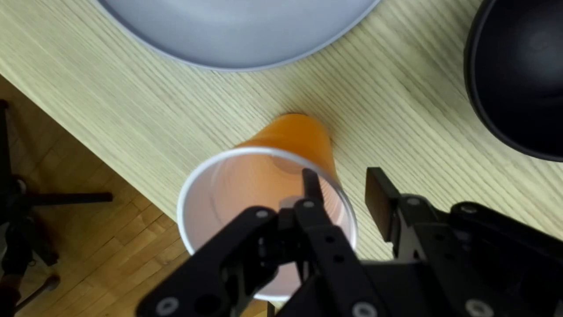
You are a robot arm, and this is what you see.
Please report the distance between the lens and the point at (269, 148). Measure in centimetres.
14.3 cm
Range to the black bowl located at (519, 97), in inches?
8.5 in
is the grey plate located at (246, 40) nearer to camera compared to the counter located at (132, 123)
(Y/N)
Y
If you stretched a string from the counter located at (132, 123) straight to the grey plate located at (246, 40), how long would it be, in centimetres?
13.3 cm
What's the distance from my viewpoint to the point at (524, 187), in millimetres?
244 mm
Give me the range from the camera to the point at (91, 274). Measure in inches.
56.5 in
